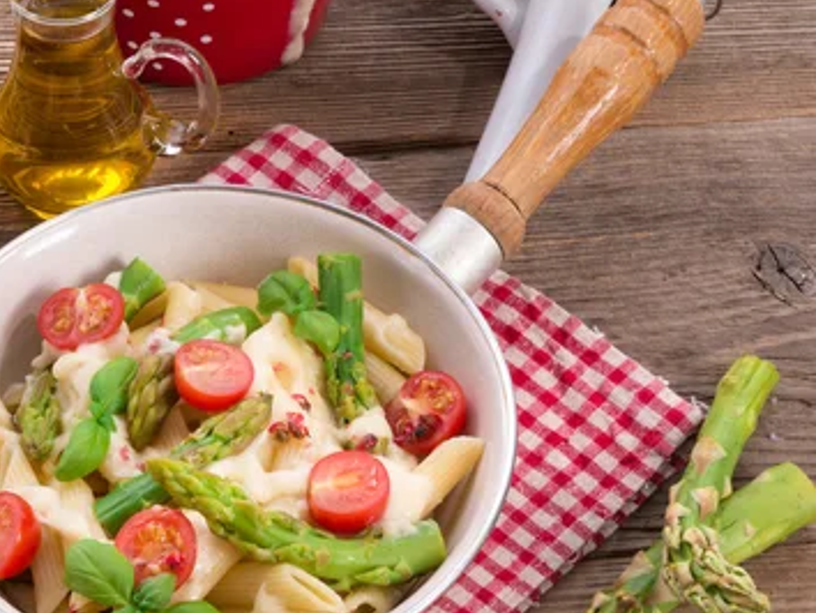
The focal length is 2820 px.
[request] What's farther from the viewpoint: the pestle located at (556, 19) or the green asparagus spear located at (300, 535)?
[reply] the pestle
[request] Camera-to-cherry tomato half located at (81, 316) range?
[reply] 88.4 cm
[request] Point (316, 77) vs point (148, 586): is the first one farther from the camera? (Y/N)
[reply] Y
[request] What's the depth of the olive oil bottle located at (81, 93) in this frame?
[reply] 95.4 cm
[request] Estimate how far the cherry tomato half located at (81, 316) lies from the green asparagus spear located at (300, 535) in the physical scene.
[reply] 10.8 cm
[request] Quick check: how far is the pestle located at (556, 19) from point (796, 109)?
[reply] 10.2 cm
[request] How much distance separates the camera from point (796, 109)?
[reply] 105.5 cm
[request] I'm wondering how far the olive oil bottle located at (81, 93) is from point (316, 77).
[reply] 12.6 cm
